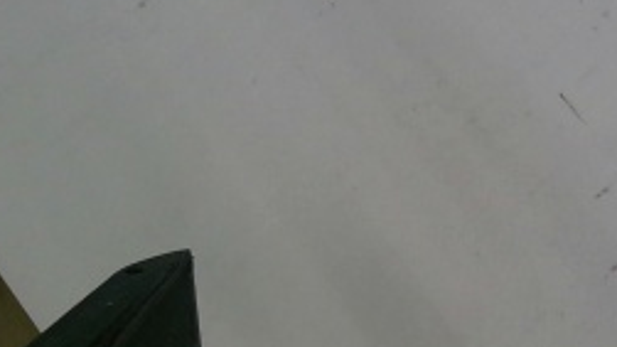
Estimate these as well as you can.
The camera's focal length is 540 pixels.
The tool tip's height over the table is 0.112 m.
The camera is 0.224 m above the table.
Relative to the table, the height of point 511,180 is 0.000 m.
